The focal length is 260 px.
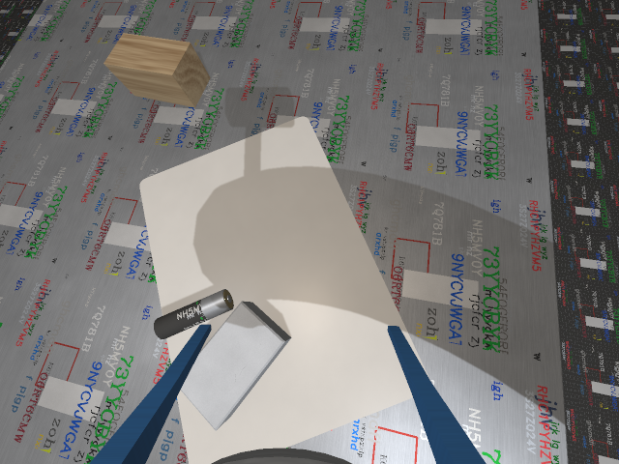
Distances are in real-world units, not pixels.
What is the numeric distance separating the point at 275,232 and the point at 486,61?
1.042 ft

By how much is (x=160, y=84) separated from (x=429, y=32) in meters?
0.340

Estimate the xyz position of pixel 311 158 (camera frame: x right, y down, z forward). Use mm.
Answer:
(3, -84, 292)

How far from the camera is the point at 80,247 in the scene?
293 mm

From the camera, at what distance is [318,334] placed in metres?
0.237

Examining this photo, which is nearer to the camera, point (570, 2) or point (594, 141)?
point (594, 141)

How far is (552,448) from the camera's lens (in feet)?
0.643

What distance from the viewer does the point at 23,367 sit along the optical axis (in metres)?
0.261

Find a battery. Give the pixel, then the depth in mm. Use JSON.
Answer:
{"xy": [193, 314], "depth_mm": 235}

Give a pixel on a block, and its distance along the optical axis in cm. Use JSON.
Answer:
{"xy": [233, 362], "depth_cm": 20.9}

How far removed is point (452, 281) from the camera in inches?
9.36

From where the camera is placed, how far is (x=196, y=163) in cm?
30.7

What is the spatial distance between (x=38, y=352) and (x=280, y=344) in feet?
0.862

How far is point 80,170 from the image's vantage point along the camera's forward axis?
0.325m

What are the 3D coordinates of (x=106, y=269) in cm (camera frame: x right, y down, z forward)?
(-22.2, 4.1, 28.2)

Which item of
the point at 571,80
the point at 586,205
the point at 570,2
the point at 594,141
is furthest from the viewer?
the point at 570,2

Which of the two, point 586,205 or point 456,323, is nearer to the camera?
point 456,323

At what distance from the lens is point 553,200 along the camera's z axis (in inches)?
33.38

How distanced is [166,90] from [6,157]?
24.6 centimetres
